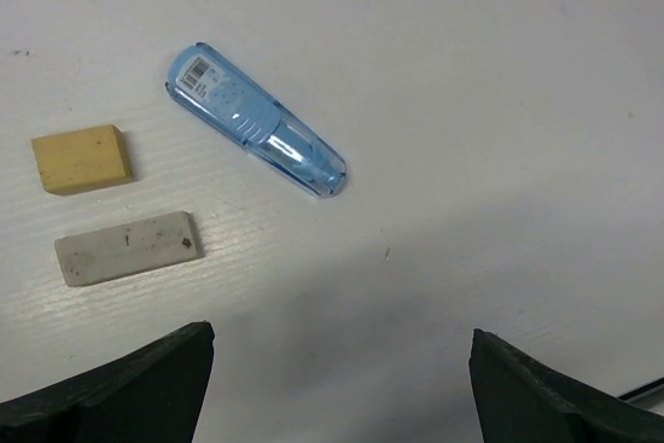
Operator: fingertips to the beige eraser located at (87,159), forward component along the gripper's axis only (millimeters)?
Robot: Roughly 77 mm.
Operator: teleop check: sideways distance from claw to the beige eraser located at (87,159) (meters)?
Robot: 0.104 m to the left.
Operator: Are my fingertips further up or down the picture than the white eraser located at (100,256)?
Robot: Down.
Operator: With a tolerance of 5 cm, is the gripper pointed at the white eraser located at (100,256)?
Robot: Nope.
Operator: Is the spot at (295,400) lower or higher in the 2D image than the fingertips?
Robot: Lower.
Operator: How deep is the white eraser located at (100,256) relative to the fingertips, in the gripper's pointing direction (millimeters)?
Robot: Roughly 49 mm.
